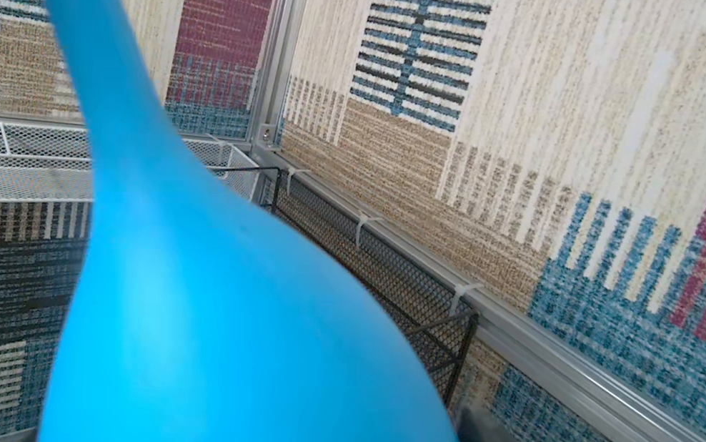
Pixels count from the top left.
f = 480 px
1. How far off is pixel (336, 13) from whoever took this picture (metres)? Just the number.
0.613
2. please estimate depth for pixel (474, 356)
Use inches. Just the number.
20.5
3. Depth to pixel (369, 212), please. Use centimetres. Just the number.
59.0
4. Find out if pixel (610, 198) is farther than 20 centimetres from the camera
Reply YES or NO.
YES.
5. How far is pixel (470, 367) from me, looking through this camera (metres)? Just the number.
0.526
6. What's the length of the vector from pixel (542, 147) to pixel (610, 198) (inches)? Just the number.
2.5
